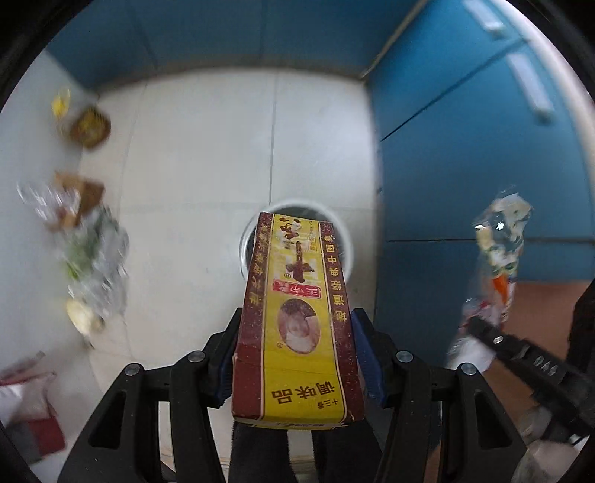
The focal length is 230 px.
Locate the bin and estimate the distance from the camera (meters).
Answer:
(298,208), 0.510 meters

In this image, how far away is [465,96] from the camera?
26.7cm

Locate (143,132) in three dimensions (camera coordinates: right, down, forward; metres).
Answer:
(-0.619, -0.480, 0.655)

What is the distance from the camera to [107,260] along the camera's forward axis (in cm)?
59.6

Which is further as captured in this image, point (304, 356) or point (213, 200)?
point (213, 200)

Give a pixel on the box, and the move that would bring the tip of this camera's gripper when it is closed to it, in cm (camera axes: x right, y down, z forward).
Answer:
(296, 316), offset (-0.1, -0.6, -2.9)

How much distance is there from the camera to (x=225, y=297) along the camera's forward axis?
72.6cm

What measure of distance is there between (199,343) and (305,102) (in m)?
0.987

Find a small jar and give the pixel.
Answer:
[89, 126]

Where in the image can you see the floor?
[201,149]

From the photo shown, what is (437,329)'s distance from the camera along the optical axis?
39.3cm

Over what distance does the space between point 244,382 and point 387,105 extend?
782 millimetres

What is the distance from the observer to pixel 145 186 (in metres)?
0.668

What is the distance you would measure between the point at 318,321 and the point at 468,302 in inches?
14.37

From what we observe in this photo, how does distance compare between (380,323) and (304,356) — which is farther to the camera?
(380,323)

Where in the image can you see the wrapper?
(498, 253)

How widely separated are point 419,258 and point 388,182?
263mm

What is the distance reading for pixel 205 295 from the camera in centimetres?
71.5

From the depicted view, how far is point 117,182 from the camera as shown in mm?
647

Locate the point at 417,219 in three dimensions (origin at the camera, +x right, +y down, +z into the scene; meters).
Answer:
(0.282, -0.079, 0.487)

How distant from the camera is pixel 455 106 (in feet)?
0.991
